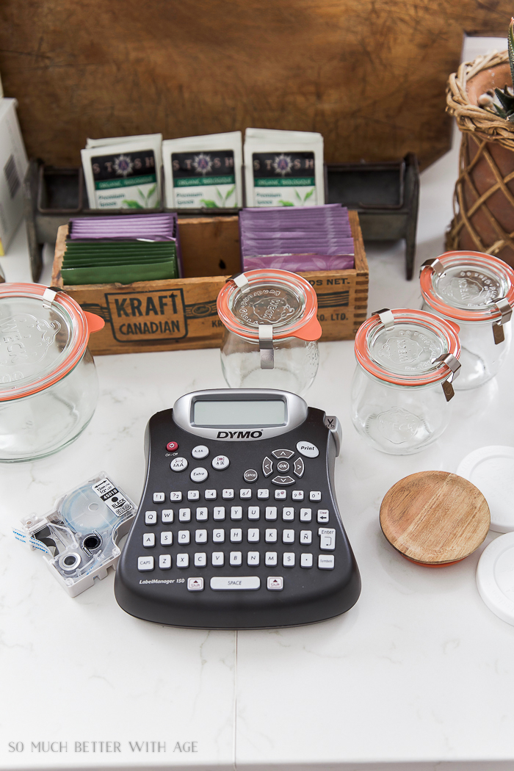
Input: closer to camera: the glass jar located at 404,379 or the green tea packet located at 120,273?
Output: glass jar
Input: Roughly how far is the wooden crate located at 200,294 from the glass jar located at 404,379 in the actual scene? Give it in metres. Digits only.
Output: 0.189
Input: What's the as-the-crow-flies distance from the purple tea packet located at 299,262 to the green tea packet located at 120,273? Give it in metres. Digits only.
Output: 0.143
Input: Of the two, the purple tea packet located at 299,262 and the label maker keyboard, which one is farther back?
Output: purple tea packet
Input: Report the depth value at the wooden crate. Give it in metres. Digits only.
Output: 0.726
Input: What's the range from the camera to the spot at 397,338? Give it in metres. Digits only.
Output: 0.673
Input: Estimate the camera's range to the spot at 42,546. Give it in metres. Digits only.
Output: 0.619
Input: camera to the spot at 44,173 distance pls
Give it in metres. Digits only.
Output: 0.854
